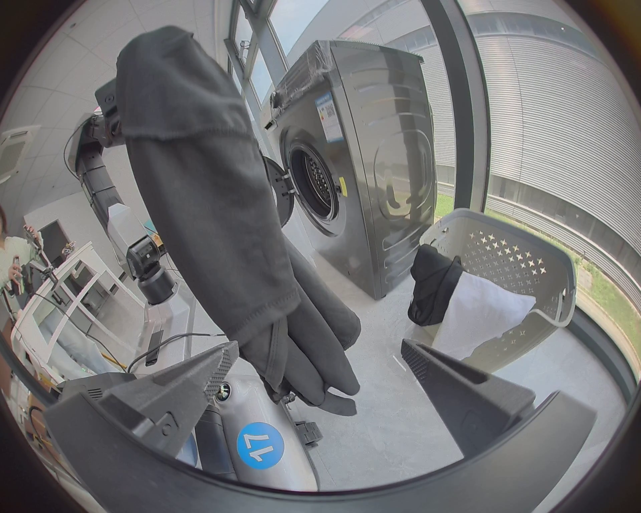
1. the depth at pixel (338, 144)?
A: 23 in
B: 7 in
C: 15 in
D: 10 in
C
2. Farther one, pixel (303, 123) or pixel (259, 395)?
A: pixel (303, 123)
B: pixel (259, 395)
A
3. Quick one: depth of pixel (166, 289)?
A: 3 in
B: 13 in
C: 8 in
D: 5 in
B
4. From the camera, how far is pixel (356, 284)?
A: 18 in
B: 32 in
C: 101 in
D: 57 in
B
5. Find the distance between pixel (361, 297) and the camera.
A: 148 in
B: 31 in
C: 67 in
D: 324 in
B
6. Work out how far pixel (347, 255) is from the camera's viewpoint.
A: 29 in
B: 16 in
A
